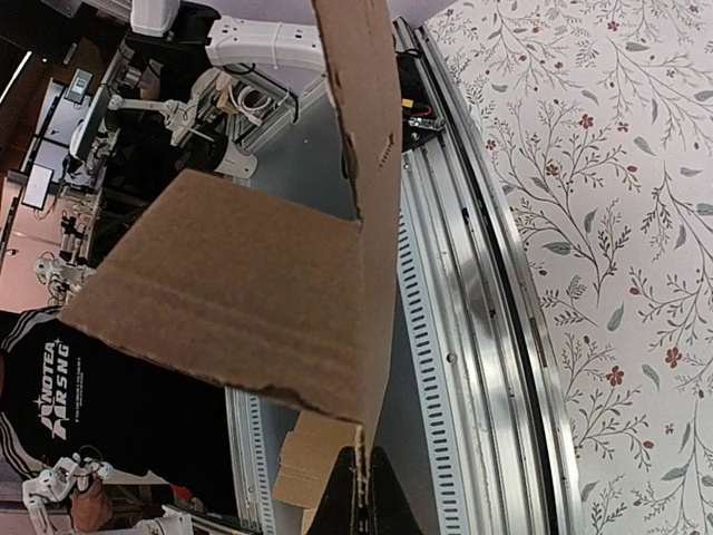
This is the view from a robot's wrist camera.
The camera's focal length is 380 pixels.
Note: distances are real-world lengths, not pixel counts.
Query: How far is pixel (638, 489) to pixel (597, 278)?
Result: Around 22.3 cm
Query: does pixel (257, 477) exceed 88 cm in distance from the camera
True or false?
Result: False
Query: quick check: pixel (96, 395) or pixel (638, 489) closer to cam?
Result: Pixel (638, 489)
Query: Is the distance from the camera to pixel (135, 21) smaller than the distance from the camera to pixel (158, 447)? True or false?
Result: True
Query: I'm trying to figure out how much farther back pixel (246, 468) is than pixel (597, 278). Any idea?
Result: Around 28.8 cm
